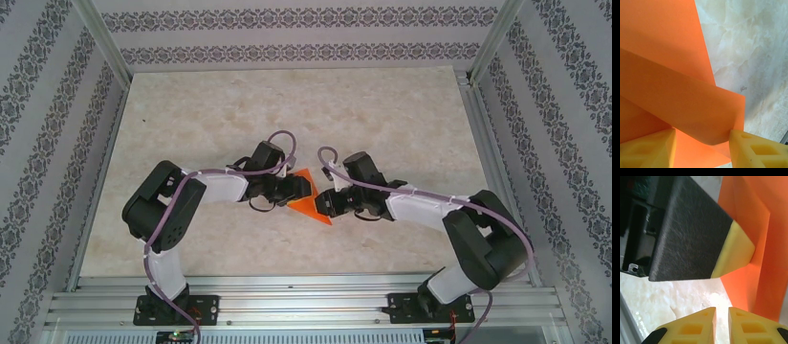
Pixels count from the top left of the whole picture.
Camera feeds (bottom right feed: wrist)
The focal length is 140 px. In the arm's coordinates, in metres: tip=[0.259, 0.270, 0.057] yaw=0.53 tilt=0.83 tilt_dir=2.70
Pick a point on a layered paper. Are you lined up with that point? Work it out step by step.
Layered paper: at (778, 246)
Spot straight below the gripper: (748, 306)
Offset right in the picture ≈ 0.032 m
Offset up in the picture ≈ 0.054 m
Picture right, in the arm's axes = (cos(yaw), sin(yaw)) = (cos(0.53), sin(0.53)) = (0.863, 0.506)
Picture up, in the arm's axes = (-sin(yaw), cos(yaw)) = (-0.506, 0.863)
Move = offset right × picture right + offset up × picture up = 0.032 × (0.863, 0.506) + 0.054 × (-0.506, 0.863) = (0.000, 0.063) m
New position = tip + move = (0.259, 0.270) + (0.000, 0.063) = (0.259, 0.333) m
Distance to move = √(0.000² + 0.063²) = 0.063 m
Lined up (within 0.02 m)? 0.063 ≥ 0.02, so no
